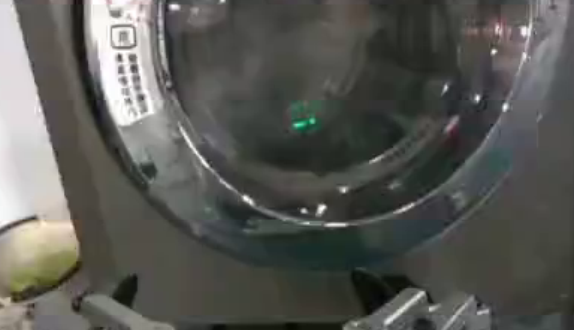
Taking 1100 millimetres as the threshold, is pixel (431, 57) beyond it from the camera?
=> no
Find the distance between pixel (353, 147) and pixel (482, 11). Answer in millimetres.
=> roughly 215 millimetres
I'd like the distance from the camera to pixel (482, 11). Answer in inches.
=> Roughly 24 inches from the viewpoint.
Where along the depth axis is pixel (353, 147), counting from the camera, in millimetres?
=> 625 millimetres.
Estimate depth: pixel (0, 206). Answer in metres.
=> 1.29 metres from the camera.
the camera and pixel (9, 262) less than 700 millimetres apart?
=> no
